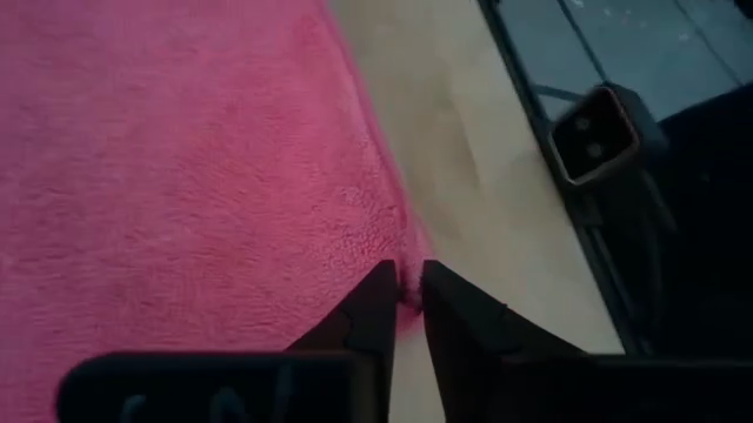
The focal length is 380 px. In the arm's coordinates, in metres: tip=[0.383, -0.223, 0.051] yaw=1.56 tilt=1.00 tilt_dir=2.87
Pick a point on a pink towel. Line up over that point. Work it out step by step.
Pink towel: at (205, 210)
Where the gripper would land: (359, 332)
Gap right in the picture ≈ -0.065 m
Gap up in the picture ≈ 0.036 m
Picture right, in the arm's axes = (cos(yaw), sin(yaw)) = (cos(1.56), sin(1.56)) = (0.011, 1.000)
Picture up, in the arm's axes = (-sin(yaw), cos(yaw)) = (-1.000, 0.011)
Move = gap right × picture right + gap up × picture up = -0.065 × (0.011, 1.000) + 0.036 × (-1.000, 0.011) = (-0.037, -0.065) m
New position = tip + move = (0.383, -0.223) + (-0.037, -0.065) = (0.346, -0.288) m
Length of the move = √((-0.037)² + (-0.065)²) = 0.075 m
Lined up before the move (within 0.02 m)? 0.075 ≥ 0.02, so no
